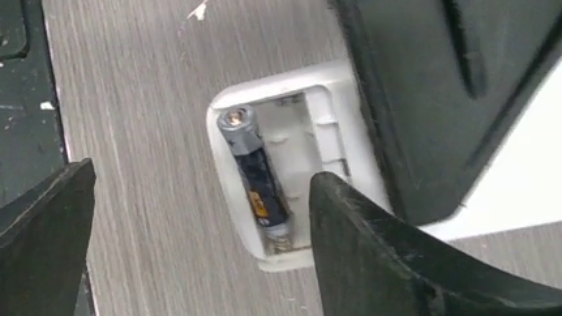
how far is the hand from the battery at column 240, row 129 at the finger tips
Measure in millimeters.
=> 18
